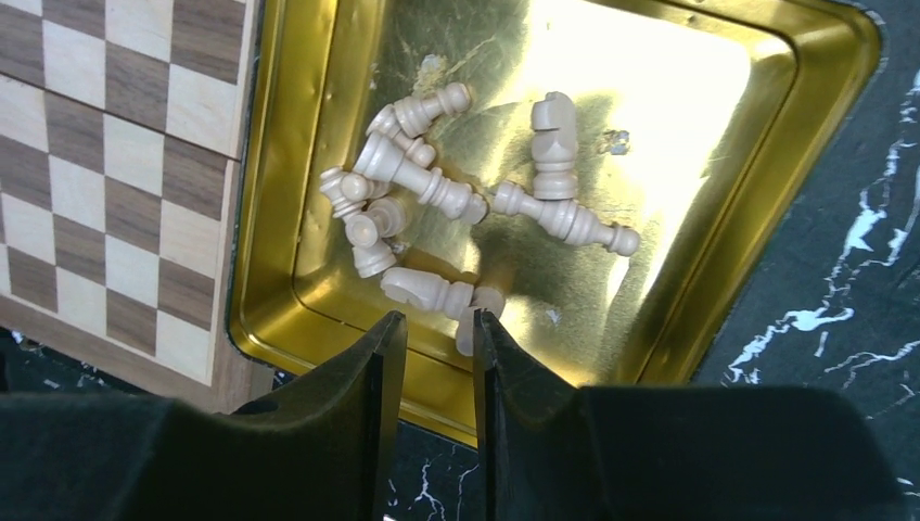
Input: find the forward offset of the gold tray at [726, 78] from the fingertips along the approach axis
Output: 7.2 centimetres
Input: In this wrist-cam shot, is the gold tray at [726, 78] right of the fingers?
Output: yes
